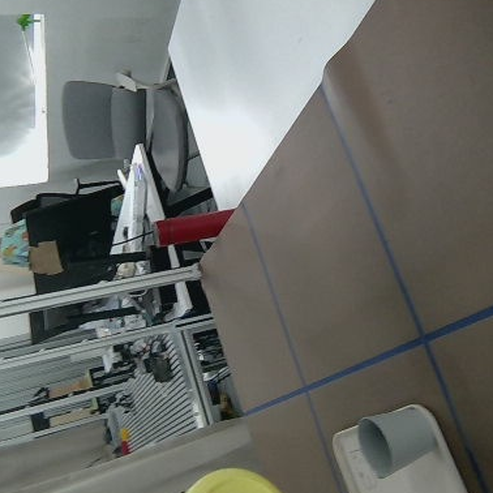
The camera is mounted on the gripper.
What's the biggest dimension of the cup near 397,437 in cm? Answer: 9.8
